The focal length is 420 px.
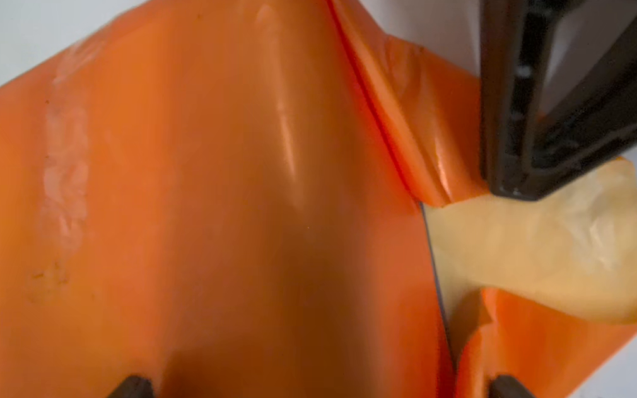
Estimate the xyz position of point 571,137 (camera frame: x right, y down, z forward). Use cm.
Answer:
(5.7, -1.3, 9.3)

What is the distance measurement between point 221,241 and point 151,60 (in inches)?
1.78

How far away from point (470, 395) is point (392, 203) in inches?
1.86

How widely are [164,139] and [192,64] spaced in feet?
0.060

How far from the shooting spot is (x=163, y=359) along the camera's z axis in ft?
0.335

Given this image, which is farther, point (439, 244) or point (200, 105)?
point (439, 244)

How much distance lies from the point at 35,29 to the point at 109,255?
8.69 inches

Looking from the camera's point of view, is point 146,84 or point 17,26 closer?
point 146,84

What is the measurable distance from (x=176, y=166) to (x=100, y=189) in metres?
0.026

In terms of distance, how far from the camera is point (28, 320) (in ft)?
0.410

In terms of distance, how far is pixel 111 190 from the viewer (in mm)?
109

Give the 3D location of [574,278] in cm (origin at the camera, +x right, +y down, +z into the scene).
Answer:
(7.0, 2.0, 11.7)

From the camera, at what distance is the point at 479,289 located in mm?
123

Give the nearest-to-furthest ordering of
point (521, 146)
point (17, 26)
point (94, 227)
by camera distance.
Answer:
point (521, 146)
point (94, 227)
point (17, 26)

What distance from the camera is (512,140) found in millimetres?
92

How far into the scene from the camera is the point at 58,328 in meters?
0.119

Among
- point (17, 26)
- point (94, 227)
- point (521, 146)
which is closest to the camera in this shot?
point (521, 146)

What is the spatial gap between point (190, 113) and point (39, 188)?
0.189 ft

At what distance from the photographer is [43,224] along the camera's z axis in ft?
0.397

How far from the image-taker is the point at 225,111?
9.4cm

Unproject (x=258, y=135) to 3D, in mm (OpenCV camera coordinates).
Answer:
(-13, -13, 92)

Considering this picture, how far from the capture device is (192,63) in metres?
0.097

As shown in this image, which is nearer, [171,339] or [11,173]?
[171,339]
